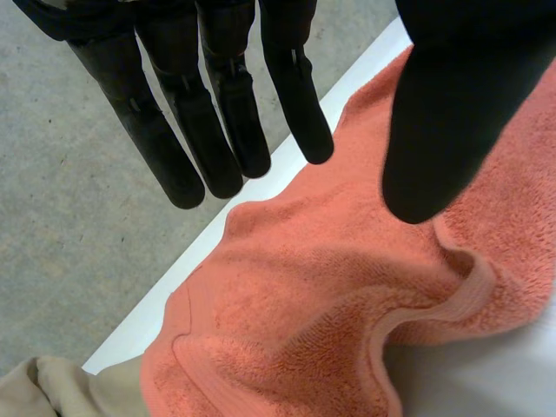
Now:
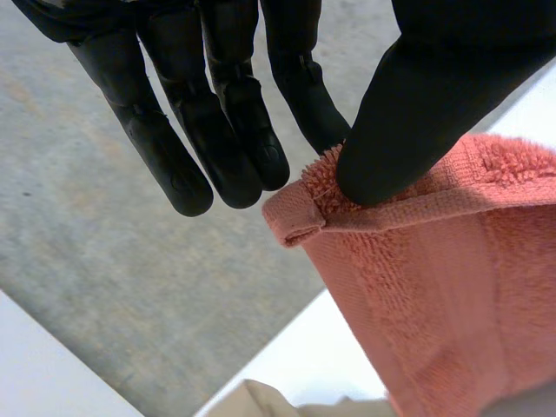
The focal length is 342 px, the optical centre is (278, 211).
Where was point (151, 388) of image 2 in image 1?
out of view
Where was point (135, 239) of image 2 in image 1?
out of view
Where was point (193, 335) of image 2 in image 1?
[21, 331]
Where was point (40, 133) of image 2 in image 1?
out of view
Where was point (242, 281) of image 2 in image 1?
[76, 263]
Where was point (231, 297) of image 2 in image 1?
[65, 283]
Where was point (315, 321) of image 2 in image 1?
[160, 294]
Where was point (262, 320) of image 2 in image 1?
[107, 302]
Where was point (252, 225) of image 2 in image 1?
[79, 203]
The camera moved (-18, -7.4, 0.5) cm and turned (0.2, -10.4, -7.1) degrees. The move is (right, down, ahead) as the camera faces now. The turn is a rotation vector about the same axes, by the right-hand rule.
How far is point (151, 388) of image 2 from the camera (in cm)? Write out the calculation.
Same point in image 1: out of view, so can't triangulate
Estimated depth ≈ 60.1 cm
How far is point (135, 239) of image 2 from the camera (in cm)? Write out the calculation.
Same point in image 1: out of view, so can't triangulate
Estimated depth ≈ 57.6 cm
